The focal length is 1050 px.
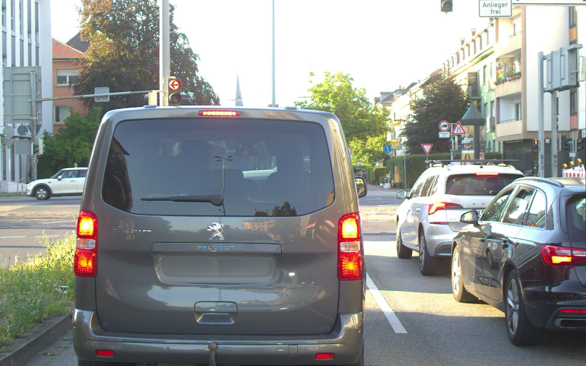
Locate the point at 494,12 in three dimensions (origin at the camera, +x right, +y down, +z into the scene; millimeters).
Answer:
(4462, -3637, 22932)

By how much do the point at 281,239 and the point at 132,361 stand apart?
3.75 ft

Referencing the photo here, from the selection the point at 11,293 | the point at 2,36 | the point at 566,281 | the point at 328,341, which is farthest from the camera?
the point at 2,36

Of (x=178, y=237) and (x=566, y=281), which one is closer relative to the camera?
(x=178, y=237)

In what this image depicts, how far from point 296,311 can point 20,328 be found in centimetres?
320

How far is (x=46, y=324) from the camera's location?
9008 mm

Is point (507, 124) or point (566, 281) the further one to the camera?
point (507, 124)

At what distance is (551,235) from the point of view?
26.9ft

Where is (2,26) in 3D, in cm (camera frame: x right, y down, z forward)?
(-2008, -1058, 7282)

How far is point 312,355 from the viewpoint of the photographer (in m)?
6.16

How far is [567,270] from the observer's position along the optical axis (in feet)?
26.6

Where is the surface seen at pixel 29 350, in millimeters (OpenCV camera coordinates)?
(-1983, 1293, 7931)

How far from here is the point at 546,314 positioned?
8091 millimetres

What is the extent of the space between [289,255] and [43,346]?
9.96ft

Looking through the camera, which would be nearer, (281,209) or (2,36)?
(281,209)

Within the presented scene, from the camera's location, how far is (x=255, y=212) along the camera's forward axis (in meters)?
6.34

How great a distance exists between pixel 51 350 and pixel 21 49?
72308mm

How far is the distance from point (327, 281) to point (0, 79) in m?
69.7

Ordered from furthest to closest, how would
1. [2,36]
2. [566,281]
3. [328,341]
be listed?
[2,36]
[566,281]
[328,341]

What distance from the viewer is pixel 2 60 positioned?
72824 mm

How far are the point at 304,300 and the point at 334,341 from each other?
30 centimetres

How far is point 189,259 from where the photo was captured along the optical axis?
20.5ft

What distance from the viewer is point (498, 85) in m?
76.3
